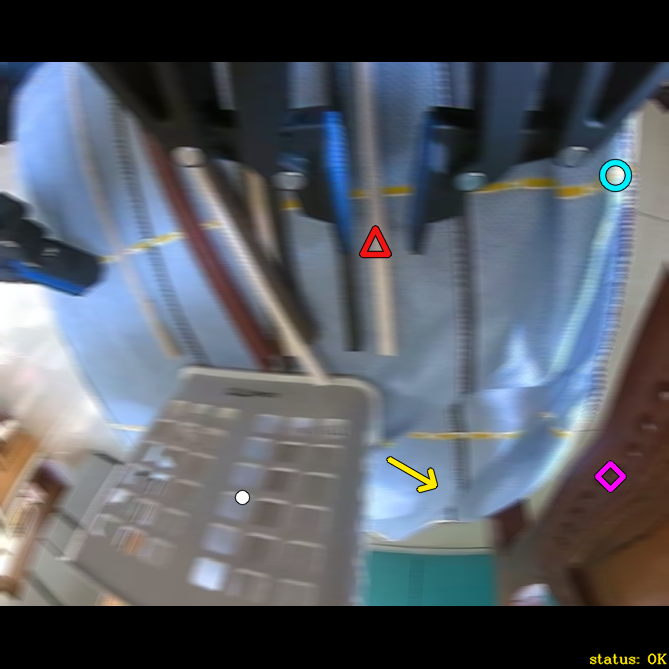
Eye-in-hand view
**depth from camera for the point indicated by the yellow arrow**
About 9 in.

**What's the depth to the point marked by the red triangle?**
It's 5 in away.

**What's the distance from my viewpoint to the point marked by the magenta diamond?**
3 in, roughly.

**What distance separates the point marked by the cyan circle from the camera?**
Looks like 3 in.

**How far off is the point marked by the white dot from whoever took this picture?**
5 in or so.

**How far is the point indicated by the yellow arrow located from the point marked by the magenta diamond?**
They're about 6 in apart.

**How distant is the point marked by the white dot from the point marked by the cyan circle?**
Roughly 8 in.

